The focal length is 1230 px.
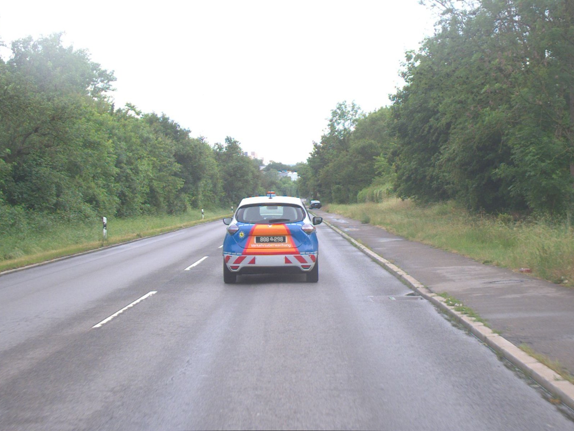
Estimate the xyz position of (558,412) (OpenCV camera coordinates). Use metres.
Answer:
(1.93, 1.39, 8.78)

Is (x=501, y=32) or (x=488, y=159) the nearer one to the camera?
(x=501, y=32)

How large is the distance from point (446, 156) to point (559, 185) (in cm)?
2687

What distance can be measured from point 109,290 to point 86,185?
37.4m

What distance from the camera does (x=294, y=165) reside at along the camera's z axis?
816 inches

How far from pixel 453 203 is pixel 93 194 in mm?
20058

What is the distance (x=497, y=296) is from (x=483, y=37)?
2544 cm

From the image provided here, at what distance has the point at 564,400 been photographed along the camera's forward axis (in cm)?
904

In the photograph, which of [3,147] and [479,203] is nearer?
[3,147]

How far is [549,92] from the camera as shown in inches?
1489

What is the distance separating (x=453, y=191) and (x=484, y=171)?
40.6ft

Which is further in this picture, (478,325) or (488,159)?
(488,159)

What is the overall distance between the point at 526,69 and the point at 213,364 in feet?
106

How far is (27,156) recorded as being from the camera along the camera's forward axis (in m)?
50.8

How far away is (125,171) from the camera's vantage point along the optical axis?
76.3 meters

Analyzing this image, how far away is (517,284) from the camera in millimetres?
18851

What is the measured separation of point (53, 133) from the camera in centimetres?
4821

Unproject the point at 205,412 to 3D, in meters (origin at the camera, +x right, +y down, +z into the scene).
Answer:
(-0.57, 1.35, 8.49)

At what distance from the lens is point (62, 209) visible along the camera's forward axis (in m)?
57.3

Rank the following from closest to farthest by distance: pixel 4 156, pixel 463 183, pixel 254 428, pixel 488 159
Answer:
pixel 254 428, pixel 4 156, pixel 488 159, pixel 463 183

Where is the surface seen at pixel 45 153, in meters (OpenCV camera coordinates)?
(-10.78, -2.73, 54.71)

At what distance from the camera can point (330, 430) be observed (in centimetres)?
803

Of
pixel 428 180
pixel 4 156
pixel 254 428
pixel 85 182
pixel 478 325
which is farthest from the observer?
pixel 428 180
